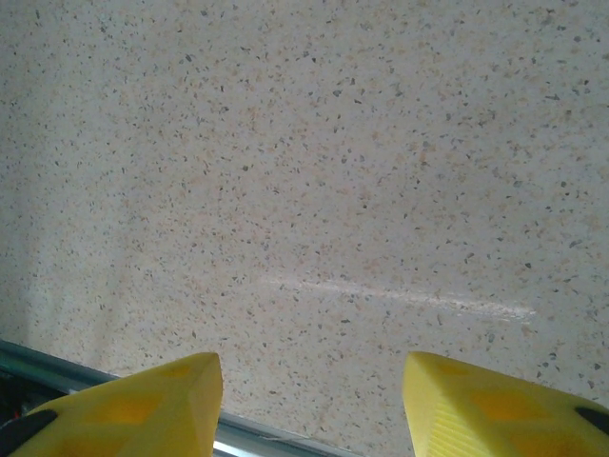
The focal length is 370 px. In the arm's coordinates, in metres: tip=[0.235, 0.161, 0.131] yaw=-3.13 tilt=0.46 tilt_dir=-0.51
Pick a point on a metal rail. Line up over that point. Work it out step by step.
Metal rail: at (56, 367)
Where the gripper would land: (399, 247)
Gap right in the picture ≈ -0.341 m
Gap up in the picture ≈ -0.165 m
Picture right, in the arm's axes = (cos(yaw), sin(yaw)) = (cos(-3.13), sin(-3.13)) = (-1.000, -0.012)
Picture up, in the arm's axes = (-sin(yaw), cos(yaw)) = (0.012, -1.000)
Move = gap right × picture right + gap up × picture up = -0.341 × (-1.000, -0.012) + (-0.165) × (0.012, -1.000) = (0.339, 0.169) m
Target = tip + move = (0.235, 0.161) + (0.339, 0.169) = (0.574, 0.330) m
Distance to move = √(0.339² + 0.169²) = 0.379 m
Lined up before the move (within 0.02 m)? 0.379 ≥ 0.02, so no
